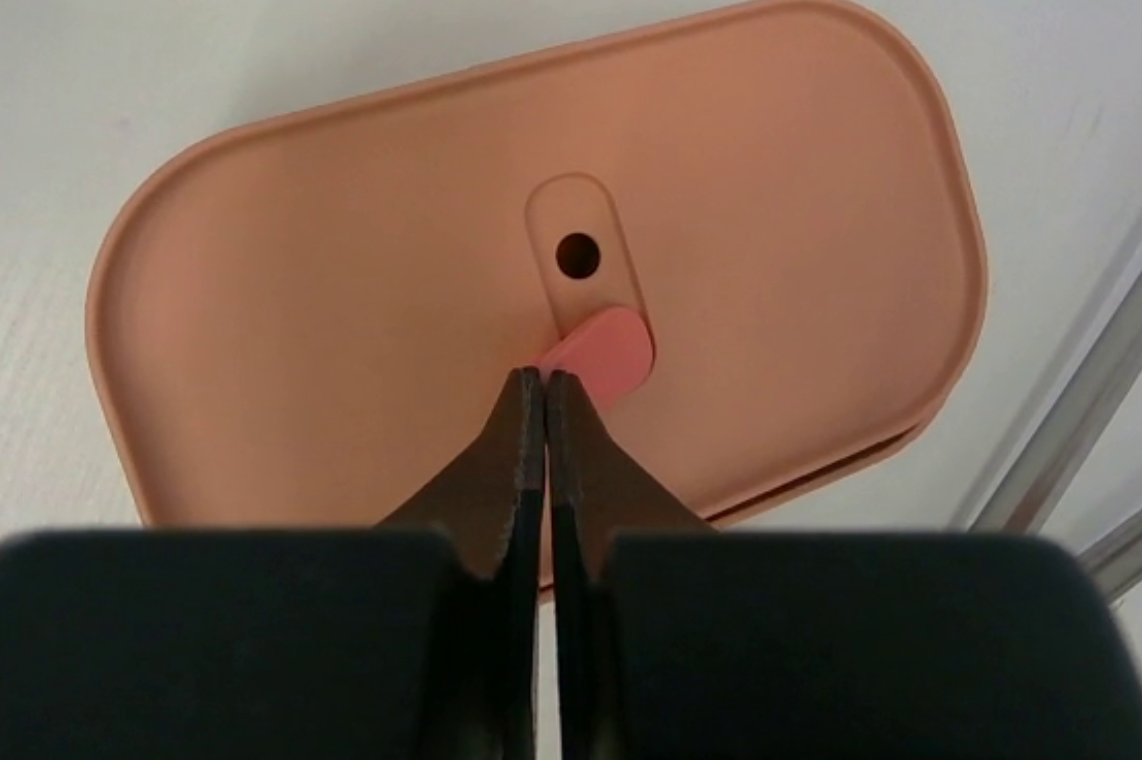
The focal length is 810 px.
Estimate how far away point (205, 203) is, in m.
0.153
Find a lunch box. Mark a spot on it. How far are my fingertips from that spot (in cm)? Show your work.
Where the fingertips would meet: pixel (546, 391), depth ≈ 14.9 cm
Lunch box: pixel (300, 277), depth ≈ 15.4 cm
Forward = object depth - fingertip depth = 15.4 - 14.9 = 0.5 cm
Right of the fingertips ≈ -4.7 cm
Down from the fingertips ≈ -2.1 cm
Total distance = sqrt(forward^2 + right^2 + down^2) = sqrt(0.5^2 + (-4.7)^2 + (-2.1)^2) = 5.2 cm
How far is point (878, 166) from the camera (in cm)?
17.9
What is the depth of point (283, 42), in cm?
20.2
